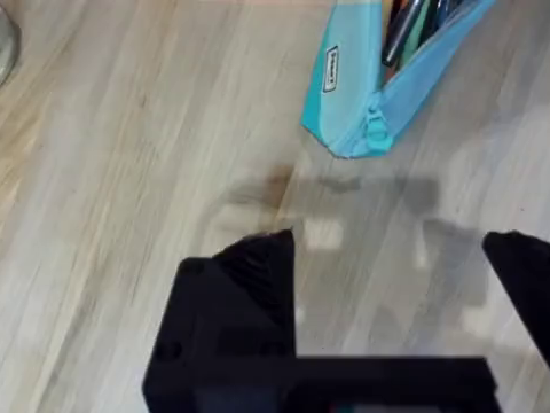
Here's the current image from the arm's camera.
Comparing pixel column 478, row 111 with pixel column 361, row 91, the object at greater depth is pixel column 478, row 111.
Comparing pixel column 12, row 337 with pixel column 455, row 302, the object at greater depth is pixel column 12, row 337.
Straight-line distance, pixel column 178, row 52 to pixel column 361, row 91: 18.5 centimeters.
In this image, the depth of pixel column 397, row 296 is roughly 34.1 centimeters.
